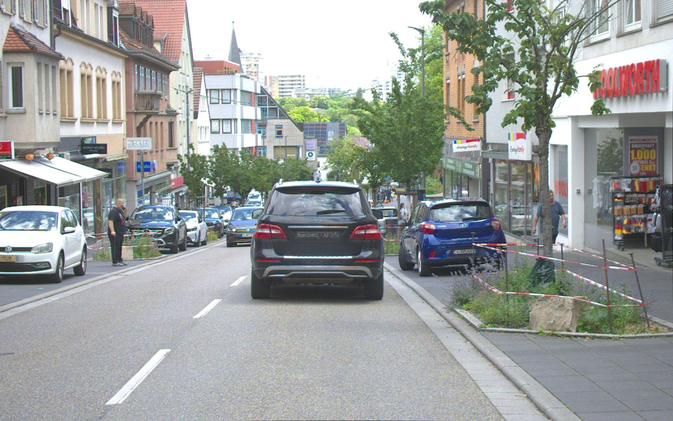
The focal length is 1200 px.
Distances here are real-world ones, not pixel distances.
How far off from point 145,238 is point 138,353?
23964mm

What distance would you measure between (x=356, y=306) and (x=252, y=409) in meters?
7.87

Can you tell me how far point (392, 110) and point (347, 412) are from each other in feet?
90.3

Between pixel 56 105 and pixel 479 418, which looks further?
pixel 56 105

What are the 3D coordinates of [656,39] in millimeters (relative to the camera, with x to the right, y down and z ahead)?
(6018, -3084, 22439)

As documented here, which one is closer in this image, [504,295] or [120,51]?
[504,295]

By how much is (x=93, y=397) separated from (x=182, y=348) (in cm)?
257

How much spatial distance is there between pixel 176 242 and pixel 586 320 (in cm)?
2823

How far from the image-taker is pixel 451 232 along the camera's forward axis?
74.5ft

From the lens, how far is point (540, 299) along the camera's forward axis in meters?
13.6

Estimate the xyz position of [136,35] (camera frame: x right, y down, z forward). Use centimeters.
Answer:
(-1009, -861, 6115)

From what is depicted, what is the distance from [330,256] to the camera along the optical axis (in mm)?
16325

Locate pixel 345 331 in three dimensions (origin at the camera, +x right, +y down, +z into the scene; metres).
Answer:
(0.12, 1.37, 13.25)

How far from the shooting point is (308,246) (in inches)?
643

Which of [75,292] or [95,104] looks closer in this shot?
[75,292]

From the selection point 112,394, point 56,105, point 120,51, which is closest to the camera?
point 112,394

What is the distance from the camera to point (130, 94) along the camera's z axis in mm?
57547

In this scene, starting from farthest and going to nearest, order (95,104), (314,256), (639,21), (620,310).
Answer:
(95,104)
(639,21)
(314,256)
(620,310)

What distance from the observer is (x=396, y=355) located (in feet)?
37.0

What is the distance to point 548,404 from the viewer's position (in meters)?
8.64

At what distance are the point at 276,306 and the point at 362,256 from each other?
1.36 metres

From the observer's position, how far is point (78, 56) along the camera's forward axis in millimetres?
44942

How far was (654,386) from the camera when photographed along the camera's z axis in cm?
925
